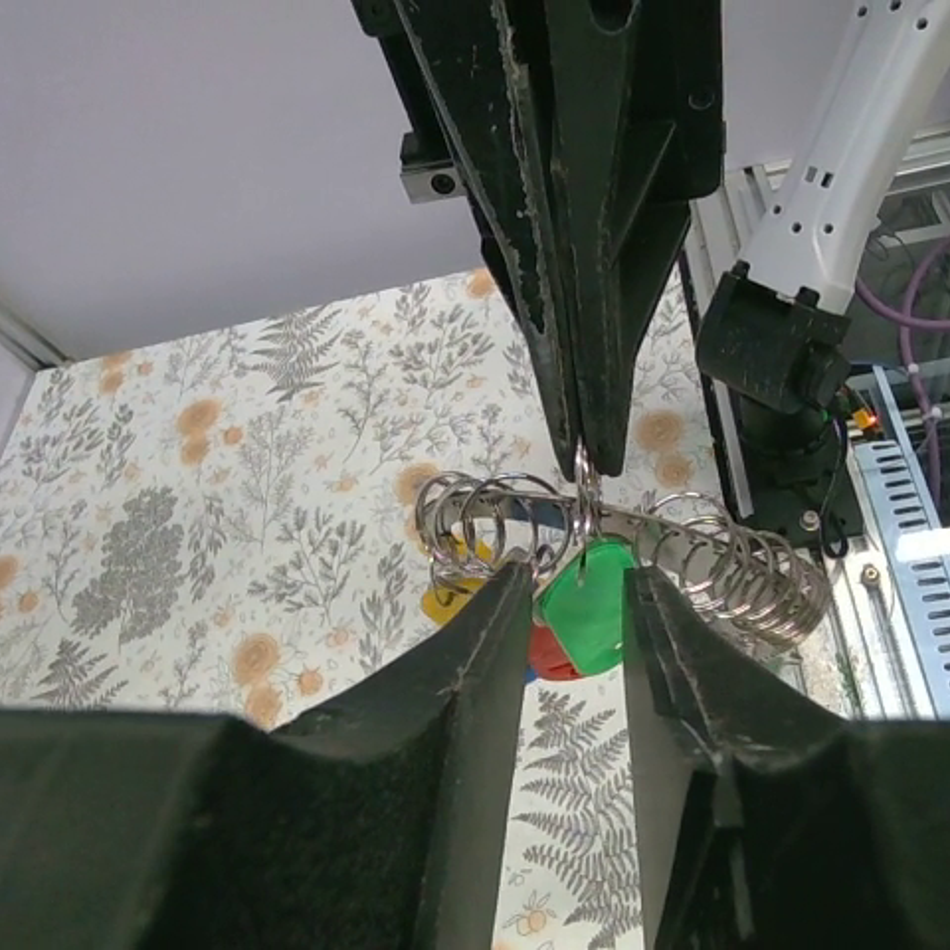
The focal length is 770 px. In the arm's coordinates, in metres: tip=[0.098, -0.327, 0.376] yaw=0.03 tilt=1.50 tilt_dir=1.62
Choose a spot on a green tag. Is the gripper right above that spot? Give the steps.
Green tag: pixel (578, 602)
Going straight down, the gripper lands at: (576, 591)
Gap right in the picture ≈ 0.000 m
Gap up in the picture ≈ 0.000 m
Picture right, in the arm's axes = (cos(yaw), sin(yaw)) = (cos(0.03), sin(0.03)) = (1.000, 0.030)
Picture up, in the arm's axes = (-sin(yaw), cos(yaw)) = (-0.030, 1.000)
Move = gap right × picture right + gap up × picture up = 0.000 × (1.000, 0.030) + 0.000 × (-0.030, 1.000) = (0.000, 0.000) m
New position = tip + move = (0.098, -0.327) + (0.000, 0.000) = (0.098, -0.327) m
Length of the move = √(0.000² + 0.000²) = 0.000 m
Lined up (within 0.02 m)? 0.000 < 0.02, so yes
